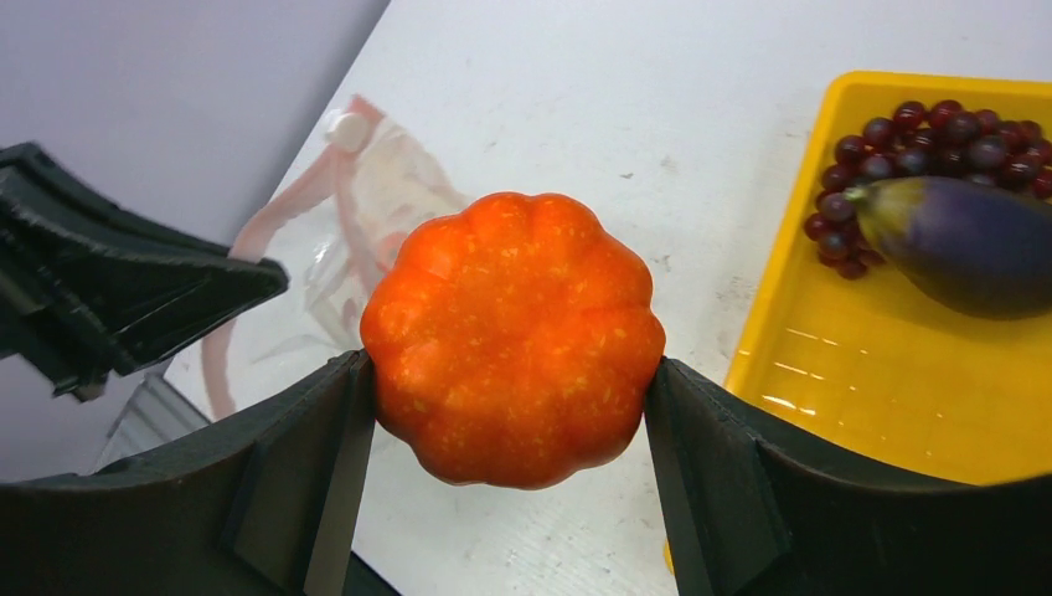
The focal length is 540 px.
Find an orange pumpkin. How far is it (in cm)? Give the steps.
Pixel: (512, 335)
Endpoints: (484, 198), (545, 487)
Span in pixels = √((545 - 484)² + (487 - 198)²) = 295 px
Physical span ≈ 7.3 cm
Depth = focal length × physical span / span in pixels = 540 × 7.3 / 295 = 13.4 cm
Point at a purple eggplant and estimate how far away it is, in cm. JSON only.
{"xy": [967, 242], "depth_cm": 29.1}
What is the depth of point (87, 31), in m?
0.512
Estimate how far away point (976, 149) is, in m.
0.329
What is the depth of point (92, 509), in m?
0.049
